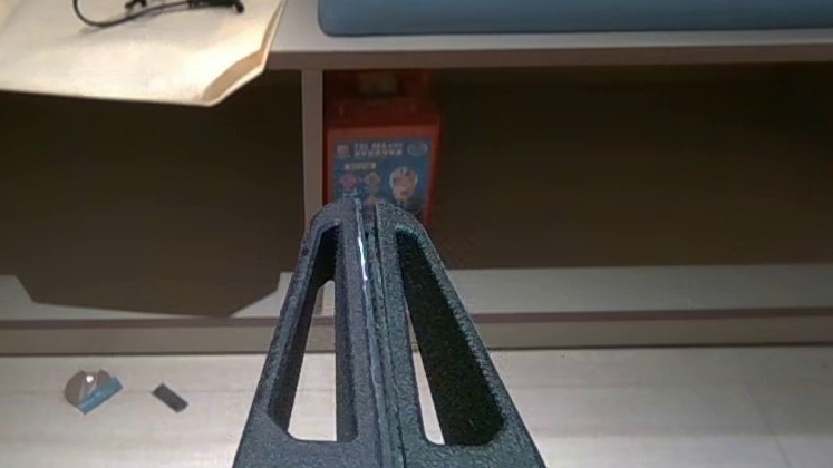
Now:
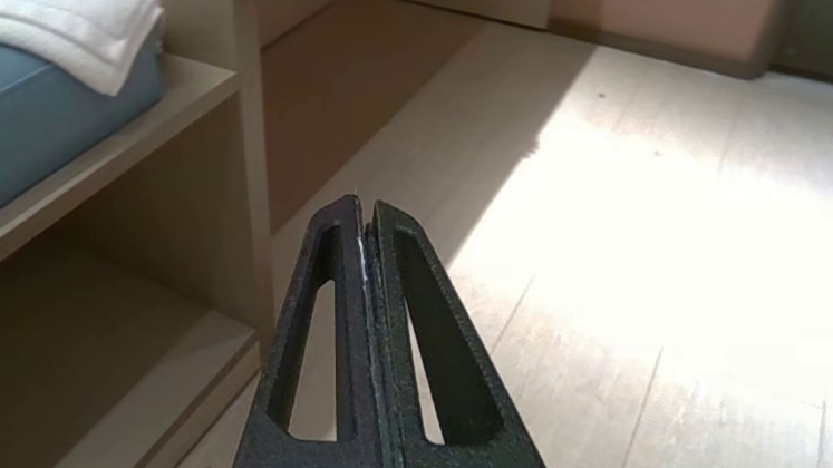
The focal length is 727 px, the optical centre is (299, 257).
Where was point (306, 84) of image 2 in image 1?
hidden
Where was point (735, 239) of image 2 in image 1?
out of view
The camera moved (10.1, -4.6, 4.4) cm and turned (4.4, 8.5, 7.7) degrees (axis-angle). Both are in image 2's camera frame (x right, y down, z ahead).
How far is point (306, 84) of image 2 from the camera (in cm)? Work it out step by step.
Match in image 1: hidden, so can't triangulate
Estimated depth ≈ 149.4 cm
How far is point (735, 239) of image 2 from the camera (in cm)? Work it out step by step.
Match in image 1: out of view, so can't triangulate
Estimated depth ≈ 114.0 cm
